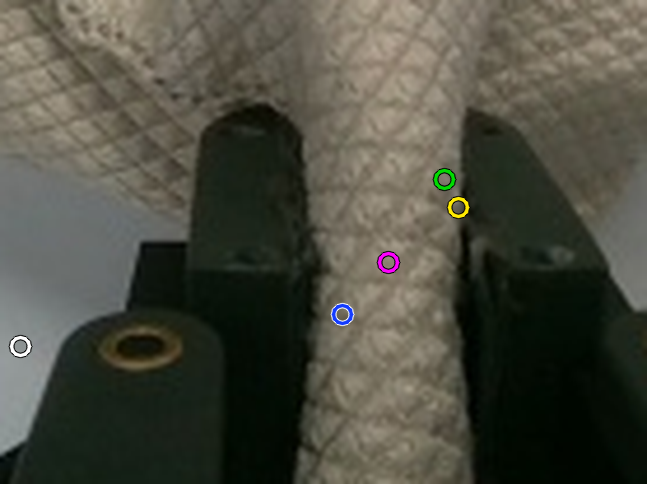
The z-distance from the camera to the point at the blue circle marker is 7.9 centimetres.
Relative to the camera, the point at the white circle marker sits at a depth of 13.8 centimetres.
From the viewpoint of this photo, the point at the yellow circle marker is 8.3 centimetres away.
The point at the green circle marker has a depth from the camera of 8.2 centimetres.
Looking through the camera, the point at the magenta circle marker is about 7.9 centimetres away.
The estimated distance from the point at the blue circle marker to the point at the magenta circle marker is 0.5 centimetres.
